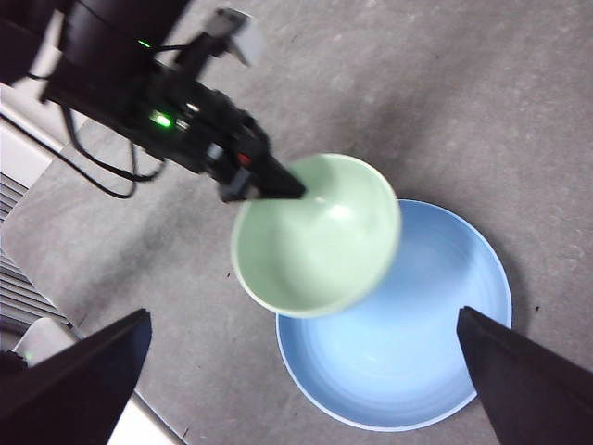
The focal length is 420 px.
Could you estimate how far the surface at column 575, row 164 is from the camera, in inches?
Its depth is about 14.6 in.

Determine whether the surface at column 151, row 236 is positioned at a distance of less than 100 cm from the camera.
yes

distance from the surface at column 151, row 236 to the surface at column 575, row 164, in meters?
It comes to 0.480 m.

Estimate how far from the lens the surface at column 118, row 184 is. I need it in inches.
I'd say 25.1 in.

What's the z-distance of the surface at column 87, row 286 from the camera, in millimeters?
553 mm, roughly.

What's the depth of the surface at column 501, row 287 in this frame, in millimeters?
It's roughly 325 mm from the lens.

